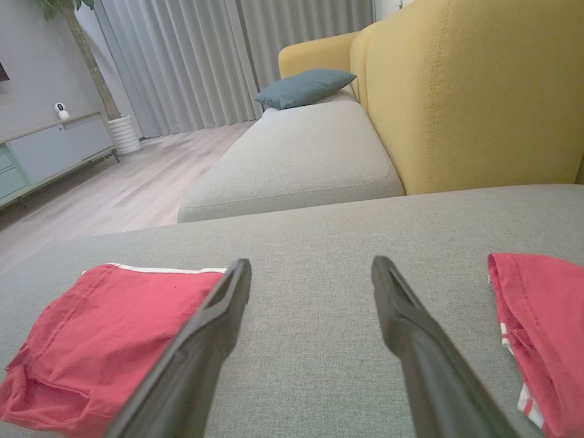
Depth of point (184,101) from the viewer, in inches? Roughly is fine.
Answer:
About 153 in
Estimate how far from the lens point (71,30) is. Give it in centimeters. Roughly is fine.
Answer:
About 301 cm
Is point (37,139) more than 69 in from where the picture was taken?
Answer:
Yes
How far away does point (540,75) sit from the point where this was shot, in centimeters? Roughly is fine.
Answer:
About 47 cm
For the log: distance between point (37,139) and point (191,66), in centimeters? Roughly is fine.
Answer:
About 196 cm
